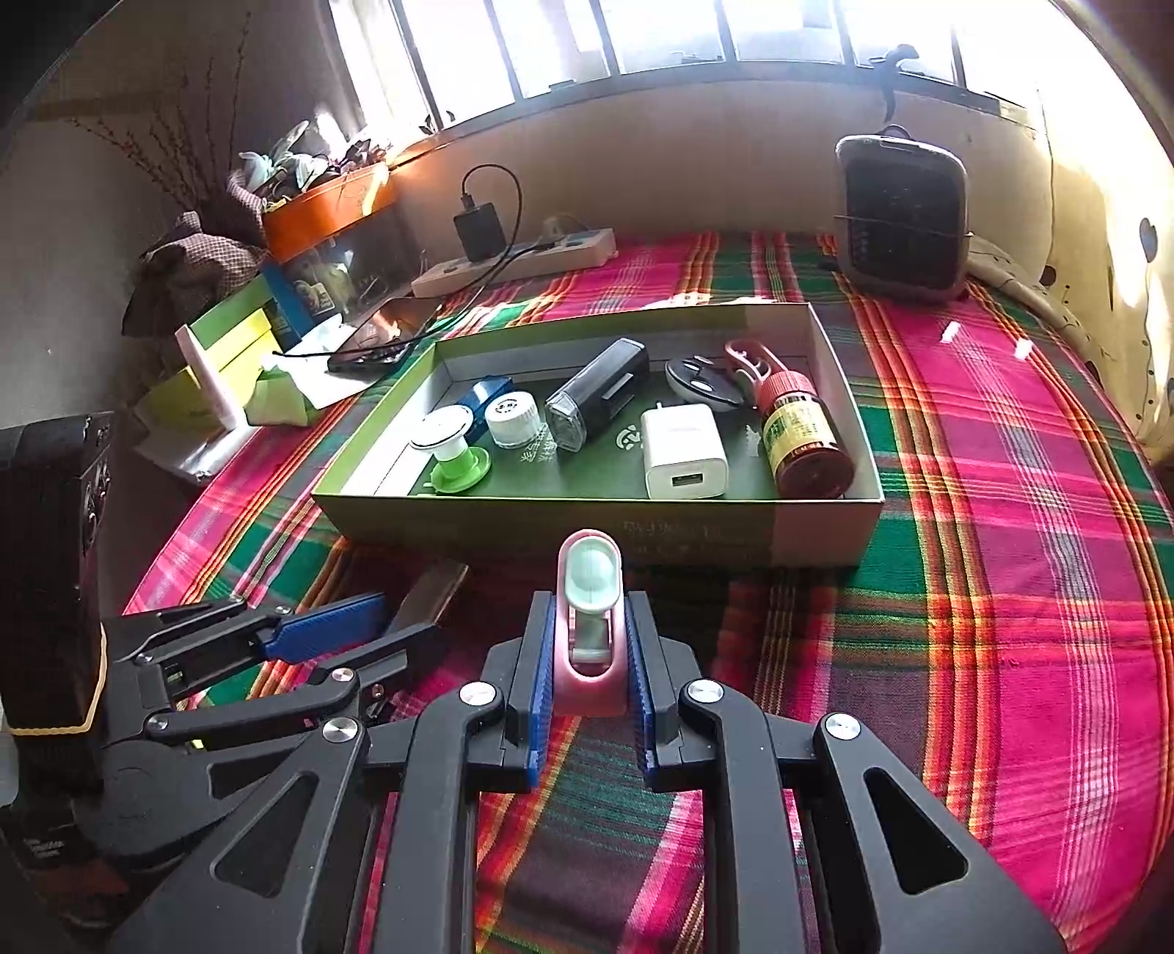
Operator: Would pushing the white charger to the left, as seen from the camera, move it toward the black phone?
Robot: yes
Operator: If an object sitting exactly at the photo's centre swapped places with the black phone, which way would the black phone move, left or right?
Robot: right
Operator: Which word wrongly describes where the red-capped brown bottle seen at x=800, y=434 is relative to the long black bar, left or right?
Robot: left
Operator: Leave the rightmost of the two items and take the other. Which one gets taken, the white charger or the long black bar?
Robot: the long black bar
Operator: Which of the white jar or the power strip would a ball rolled straight from the camera at constant speed take longer to hit, if aimed at each in turn?
Robot: the power strip
